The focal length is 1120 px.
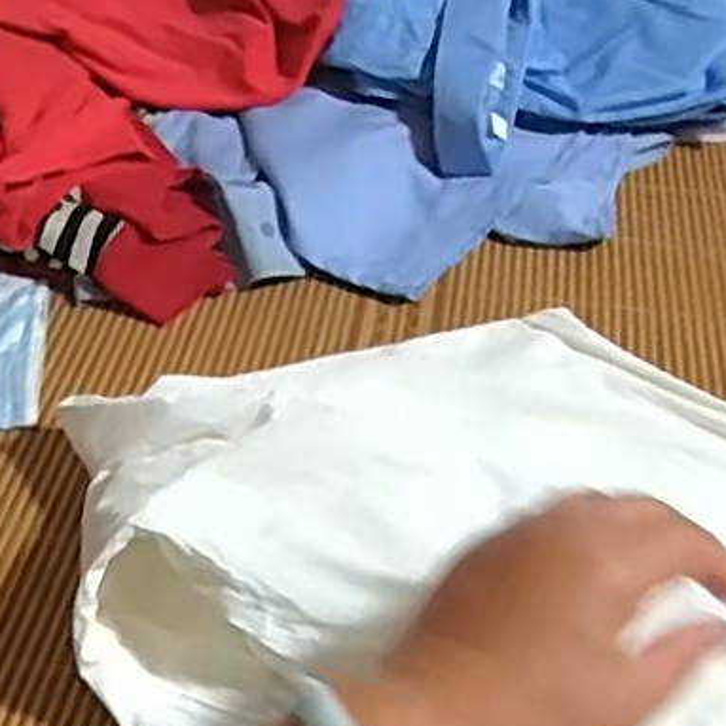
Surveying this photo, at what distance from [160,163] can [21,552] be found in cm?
27.3

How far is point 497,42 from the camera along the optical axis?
743 millimetres

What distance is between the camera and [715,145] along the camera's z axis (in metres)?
0.801

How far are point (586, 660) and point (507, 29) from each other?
1.681ft

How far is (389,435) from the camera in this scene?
521mm

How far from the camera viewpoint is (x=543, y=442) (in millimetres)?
545

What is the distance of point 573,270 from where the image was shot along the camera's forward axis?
701 millimetres

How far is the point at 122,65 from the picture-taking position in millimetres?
759

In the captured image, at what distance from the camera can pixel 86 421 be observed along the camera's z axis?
0.550 metres

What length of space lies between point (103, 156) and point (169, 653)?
1.103 ft

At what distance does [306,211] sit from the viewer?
0.696 m

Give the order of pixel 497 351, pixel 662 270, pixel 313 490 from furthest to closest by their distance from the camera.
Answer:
pixel 662 270 → pixel 497 351 → pixel 313 490

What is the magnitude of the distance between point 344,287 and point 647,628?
0.341 metres

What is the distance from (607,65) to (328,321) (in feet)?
0.963

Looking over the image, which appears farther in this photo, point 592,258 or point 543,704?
point 592,258

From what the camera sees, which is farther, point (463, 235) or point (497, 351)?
point (463, 235)

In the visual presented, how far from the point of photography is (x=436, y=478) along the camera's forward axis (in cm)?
50.8

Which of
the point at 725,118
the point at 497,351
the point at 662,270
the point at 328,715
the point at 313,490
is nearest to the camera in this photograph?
the point at 328,715

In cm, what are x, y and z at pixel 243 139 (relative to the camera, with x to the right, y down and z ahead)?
(-7.9, -14.8, 73.6)

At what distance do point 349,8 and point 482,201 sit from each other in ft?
0.534

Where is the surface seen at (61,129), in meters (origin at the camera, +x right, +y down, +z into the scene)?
(-0.191, -0.148, 0.704)

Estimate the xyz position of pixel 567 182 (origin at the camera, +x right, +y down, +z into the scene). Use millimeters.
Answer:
(137, -121, 743)
